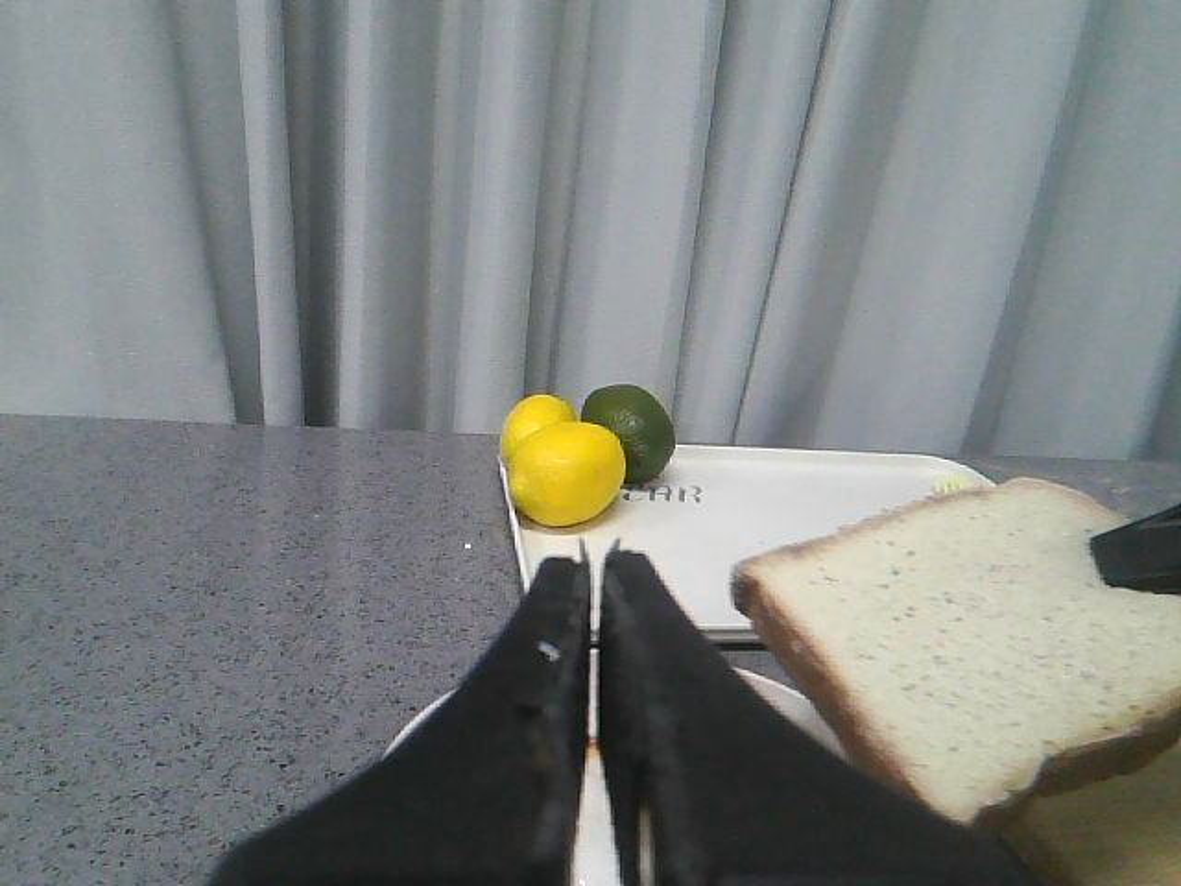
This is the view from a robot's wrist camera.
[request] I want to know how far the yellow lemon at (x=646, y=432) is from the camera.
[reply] 25 in
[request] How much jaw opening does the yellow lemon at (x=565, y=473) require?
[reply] 3 in
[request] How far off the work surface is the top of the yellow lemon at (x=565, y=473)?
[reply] 2 in
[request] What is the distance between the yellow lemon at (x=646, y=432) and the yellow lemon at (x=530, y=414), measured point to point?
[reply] 3 in
